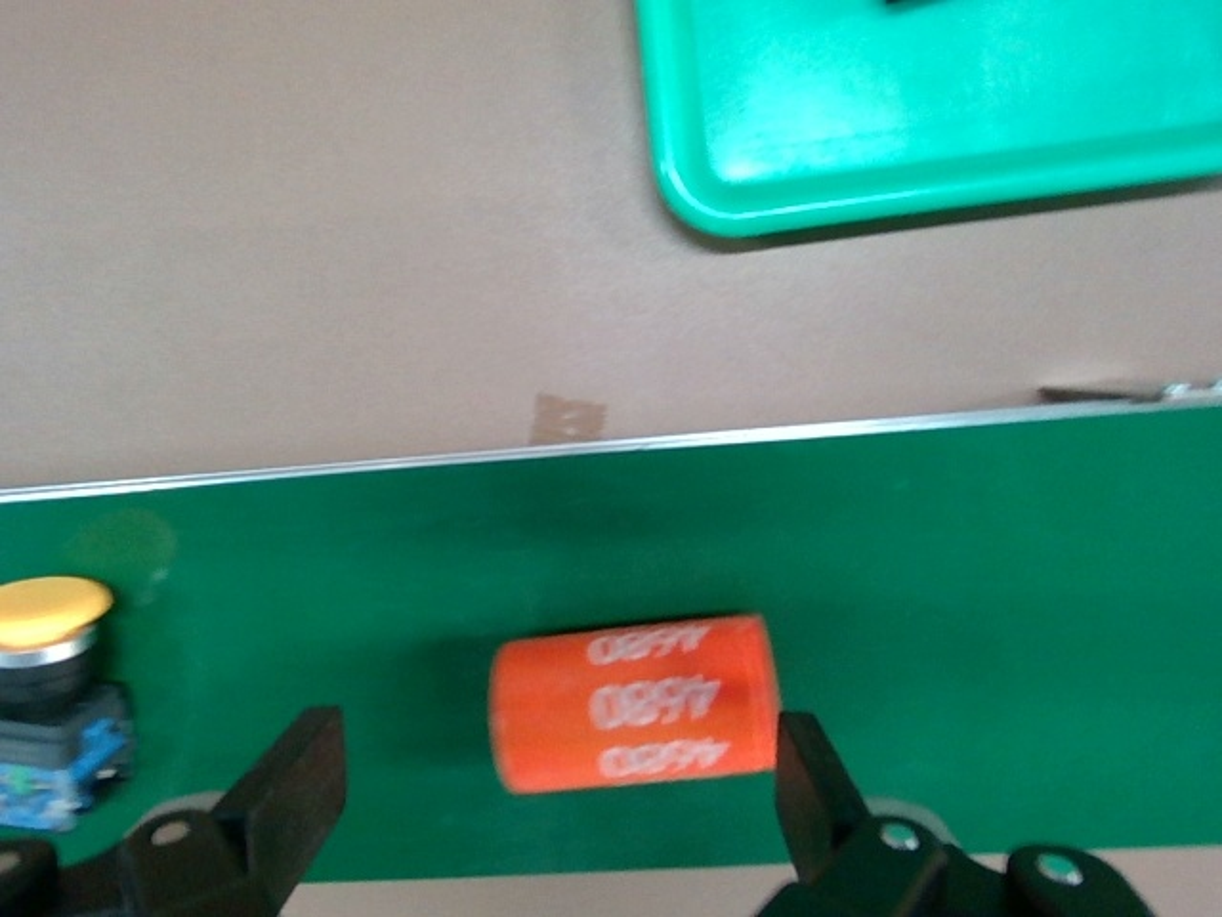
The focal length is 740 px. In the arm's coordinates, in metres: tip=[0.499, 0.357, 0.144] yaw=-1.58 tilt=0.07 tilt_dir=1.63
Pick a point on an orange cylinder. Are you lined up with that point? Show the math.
Orange cylinder: pixel (634, 705)
Spot straight below the gripper: (588, 647)
Error right in the image ≈ 0.014 m
Error up in the image ≈ -0.012 m
Image right, in the arm's axes = (cos(yaw), sin(yaw)) = (cos(-1.58), sin(-1.58)) = (-0.009, -1.000)
Image up, in the arm's axes = (-sin(yaw), cos(yaw)) = (1.000, -0.009)
Move = error right × image right + error up × image up = 0.014 × (-0.009, -1.000) + (-0.012) × (1.000, -0.009) = (-0.012, -0.014) m
Goal = tip + move = (0.499, 0.357) + (-0.012, -0.014) = (0.487, 0.343) m
Length of the move = √((-0.012)² + (-0.014)²) = 0.018 m
Lined up (within 0.02 m)? 0.018 < 0.02, so yes
